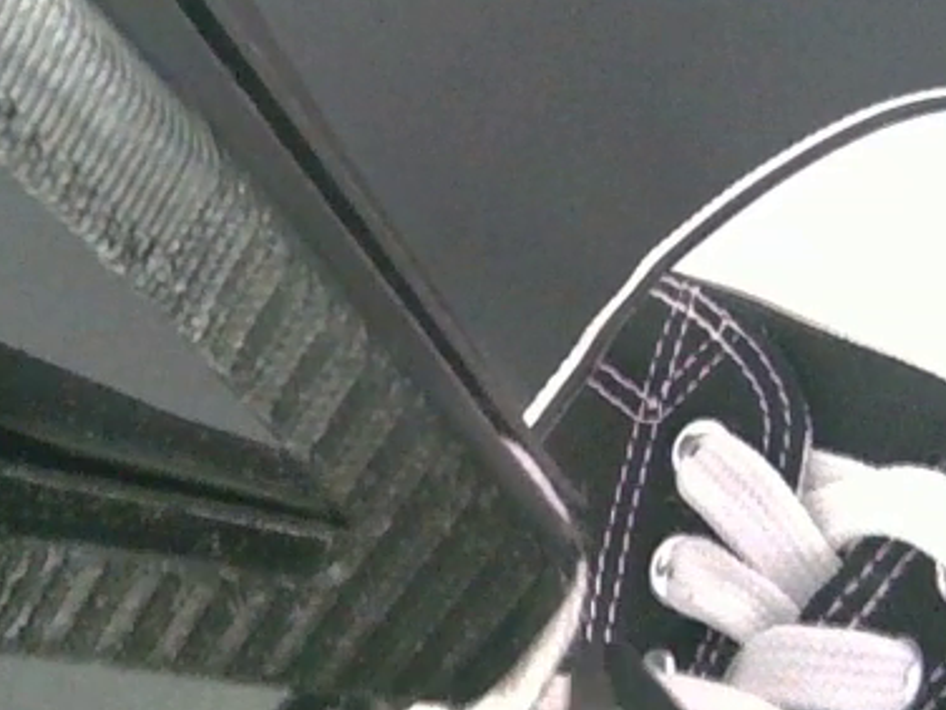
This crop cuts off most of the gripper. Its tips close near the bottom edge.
Q1. fingertips to the shoe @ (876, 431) under 1 inch?
A1. no

